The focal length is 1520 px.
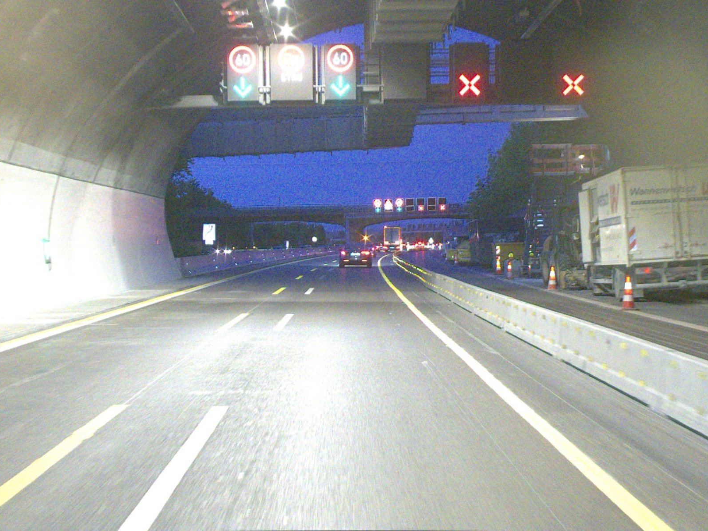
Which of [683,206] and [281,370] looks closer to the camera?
[281,370]

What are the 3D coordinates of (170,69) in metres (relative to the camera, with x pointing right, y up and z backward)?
(-4.50, 4.77, -37.13)

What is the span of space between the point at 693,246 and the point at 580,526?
27.8m

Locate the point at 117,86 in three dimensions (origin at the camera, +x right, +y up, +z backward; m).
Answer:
(-5.24, 3.94, -33.57)

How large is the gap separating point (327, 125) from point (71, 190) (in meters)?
25.0

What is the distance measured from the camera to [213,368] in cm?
1794

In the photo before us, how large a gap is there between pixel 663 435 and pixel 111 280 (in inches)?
1185

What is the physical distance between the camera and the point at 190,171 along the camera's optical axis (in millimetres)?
57845

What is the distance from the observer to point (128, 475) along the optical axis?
32.5ft

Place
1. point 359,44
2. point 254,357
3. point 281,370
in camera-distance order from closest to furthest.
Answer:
point 281,370 < point 254,357 < point 359,44

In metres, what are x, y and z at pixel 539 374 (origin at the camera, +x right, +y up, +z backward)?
(2.13, -1.24, -17.44)

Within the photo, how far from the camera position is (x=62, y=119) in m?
31.0

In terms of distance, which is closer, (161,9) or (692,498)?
(692,498)

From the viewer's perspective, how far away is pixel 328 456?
10.7 metres

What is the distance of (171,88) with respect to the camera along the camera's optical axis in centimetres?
3932

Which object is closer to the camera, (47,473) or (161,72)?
(47,473)

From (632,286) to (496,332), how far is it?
1278 centimetres

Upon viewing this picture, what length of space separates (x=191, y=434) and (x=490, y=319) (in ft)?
58.7

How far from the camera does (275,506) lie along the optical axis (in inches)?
346

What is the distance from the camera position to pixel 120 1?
90.8ft

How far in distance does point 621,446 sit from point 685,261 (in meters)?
24.3

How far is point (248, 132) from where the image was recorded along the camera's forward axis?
6007 centimetres

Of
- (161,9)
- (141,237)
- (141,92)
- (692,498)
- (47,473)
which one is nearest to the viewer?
(692,498)
